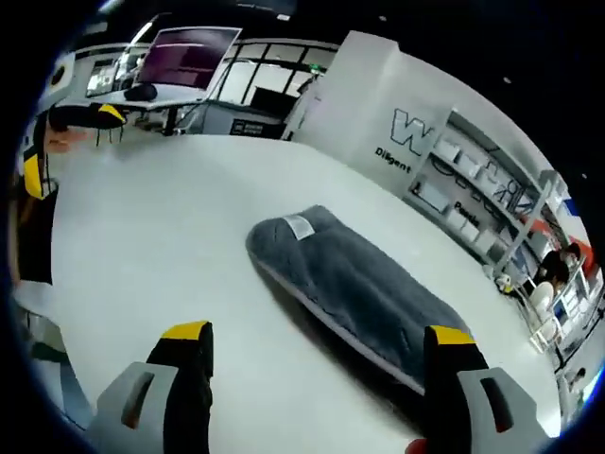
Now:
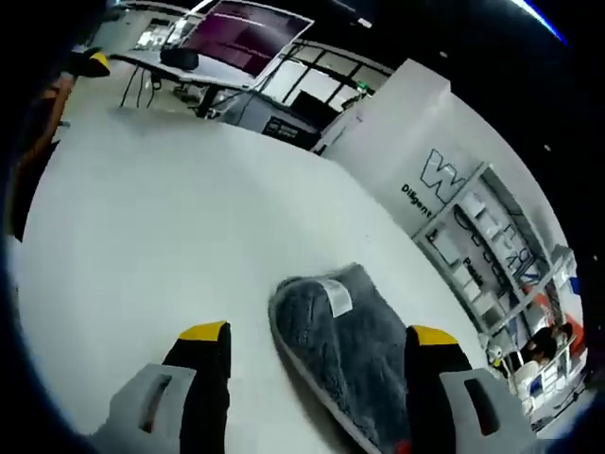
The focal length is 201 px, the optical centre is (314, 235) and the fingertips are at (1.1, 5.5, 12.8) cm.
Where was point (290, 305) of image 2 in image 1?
[259, 235]
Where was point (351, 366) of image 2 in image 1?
[320, 273]
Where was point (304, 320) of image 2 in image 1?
[269, 241]
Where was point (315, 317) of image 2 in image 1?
[278, 238]
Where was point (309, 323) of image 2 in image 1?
[274, 242]
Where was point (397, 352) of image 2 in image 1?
[363, 260]
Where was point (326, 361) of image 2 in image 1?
[291, 265]
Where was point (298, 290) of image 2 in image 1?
[264, 224]
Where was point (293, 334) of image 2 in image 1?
[263, 252]
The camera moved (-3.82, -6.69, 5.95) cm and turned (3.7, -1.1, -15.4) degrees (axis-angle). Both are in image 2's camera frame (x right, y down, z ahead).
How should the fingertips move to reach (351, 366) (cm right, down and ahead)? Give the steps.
Match in image 1: (320, 273)
Lens distortion: too large to triangulate
Estimated depth: about 15.0 cm
Right of the camera: about 3.3 cm
Down from the camera: about 11.7 cm
Offset = (right, down, depth) - fingertips = (3.3, 11.7, 15.0) - (1.1, 5.5, 12.8) = (2.2, 6.2, 2.2) cm
Between the fingers? no
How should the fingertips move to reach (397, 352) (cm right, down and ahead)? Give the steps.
Match in image 1: (363, 260)
Lens distortion: too large to triangulate
Estimated depth: about 19.0 cm
Right of the camera: about 9.7 cm
Down from the camera: about 13.5 cm
Offset = (right, down, depth) - fingertips = (9.7, 13.5, 19.0) - (1.1, 5.5, 12.8) = (8.6, 8.0, 6.2) cm
Between the fingers? no
